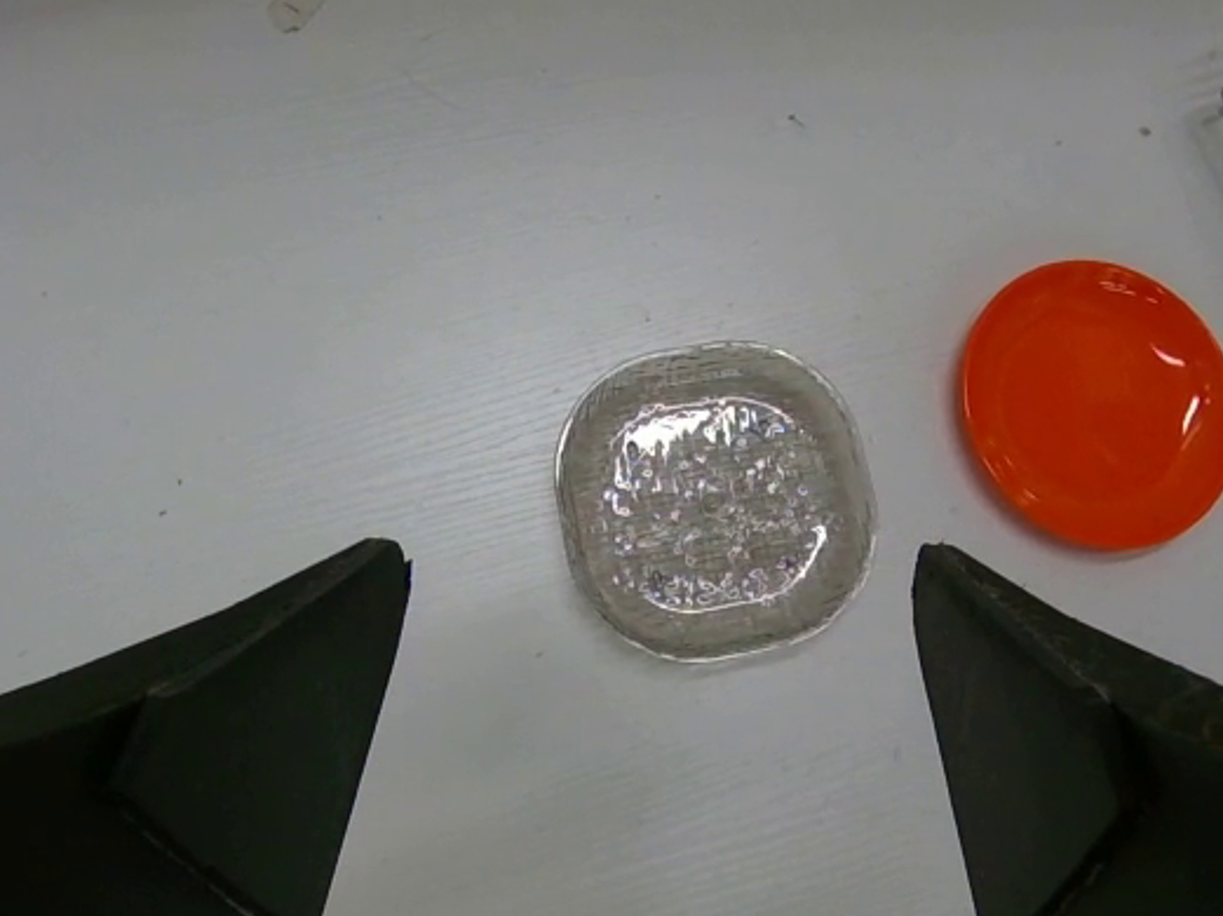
The width across the orange plate located at (1097, 391) works out to 6 inches.
Looking through the camera, the orange plate located at (1097, 391) is about 19 inches away.
